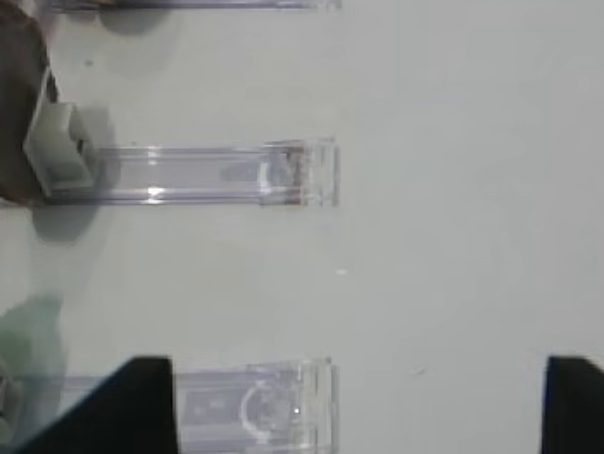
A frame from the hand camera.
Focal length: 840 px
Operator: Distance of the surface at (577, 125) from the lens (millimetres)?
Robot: 415 millimetres
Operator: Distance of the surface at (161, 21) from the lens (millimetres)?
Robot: 467 millimetres
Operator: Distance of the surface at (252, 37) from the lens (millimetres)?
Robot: 459 millimetres
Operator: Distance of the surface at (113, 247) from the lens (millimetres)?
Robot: 371 millimetres
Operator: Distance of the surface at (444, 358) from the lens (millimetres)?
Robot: 331 millimetres
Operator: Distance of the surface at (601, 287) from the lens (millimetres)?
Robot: 353 millimetres
